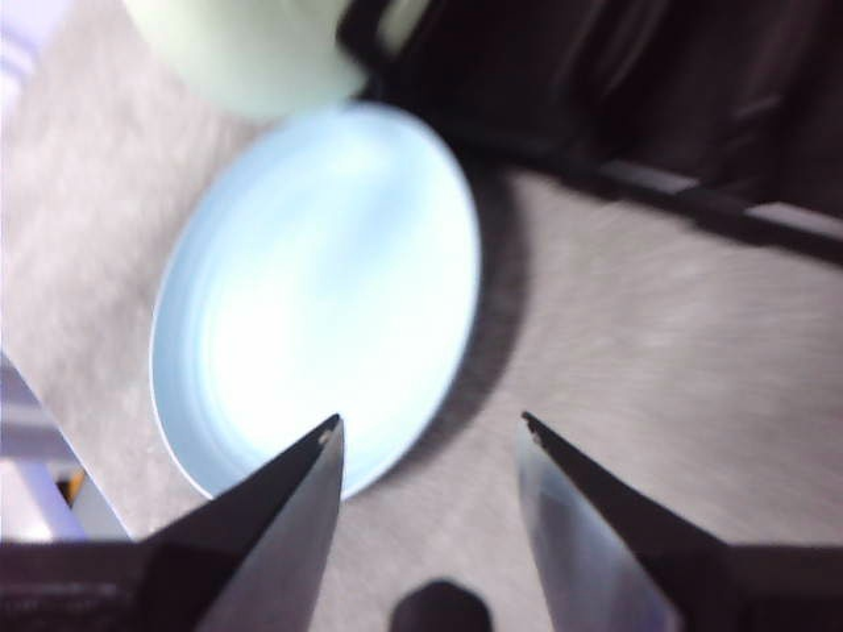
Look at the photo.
Prompt: Does the blue plate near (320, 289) lie closer than 10cm to the tips of the claw? Reply YES or NO.
Response: NO

